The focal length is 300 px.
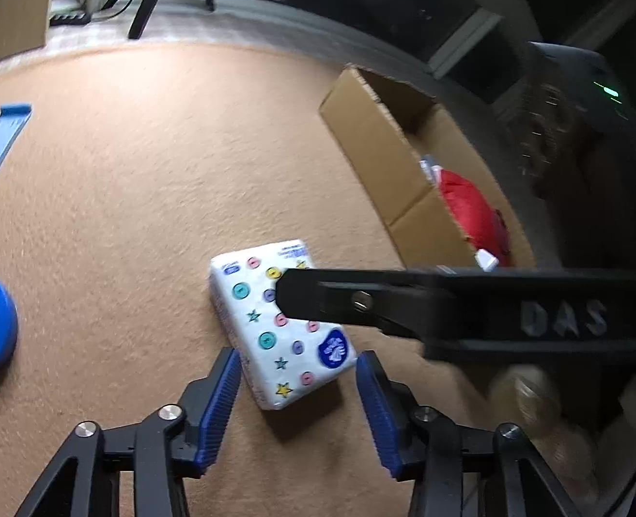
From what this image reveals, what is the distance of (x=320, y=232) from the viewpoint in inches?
8.44

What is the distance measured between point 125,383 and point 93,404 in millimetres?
20

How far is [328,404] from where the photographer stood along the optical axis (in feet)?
0.524

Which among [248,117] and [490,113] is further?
[490,113]

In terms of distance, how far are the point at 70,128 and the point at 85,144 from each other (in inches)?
0.99

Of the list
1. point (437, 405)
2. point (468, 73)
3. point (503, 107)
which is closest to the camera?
point (437, 405)

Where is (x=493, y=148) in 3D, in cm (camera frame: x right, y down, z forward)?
(52.0, -32.7, 72.6)

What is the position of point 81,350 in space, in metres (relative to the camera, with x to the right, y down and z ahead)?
(-0.114, 0.043, 0.105)

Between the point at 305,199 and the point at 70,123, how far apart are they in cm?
19.5

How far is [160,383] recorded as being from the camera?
12.0 cm

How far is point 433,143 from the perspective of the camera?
1.185ft

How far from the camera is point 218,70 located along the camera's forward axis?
249 mm

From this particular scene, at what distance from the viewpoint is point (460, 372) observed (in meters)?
0.231

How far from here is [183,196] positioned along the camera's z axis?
0.171m

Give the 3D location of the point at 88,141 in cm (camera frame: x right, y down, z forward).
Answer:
(-15.6, -8.5, 14.9)

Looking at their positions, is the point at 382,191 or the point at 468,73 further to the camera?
the point at 468,73

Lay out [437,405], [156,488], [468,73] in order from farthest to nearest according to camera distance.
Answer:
[468,73] → [437,405] → [156,488]

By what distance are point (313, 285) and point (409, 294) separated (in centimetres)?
4.1

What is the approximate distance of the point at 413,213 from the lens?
0.752 feet

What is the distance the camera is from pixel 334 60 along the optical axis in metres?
0.406

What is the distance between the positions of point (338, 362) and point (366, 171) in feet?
0.585

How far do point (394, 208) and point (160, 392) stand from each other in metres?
0.215

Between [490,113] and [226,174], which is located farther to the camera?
[490,113]
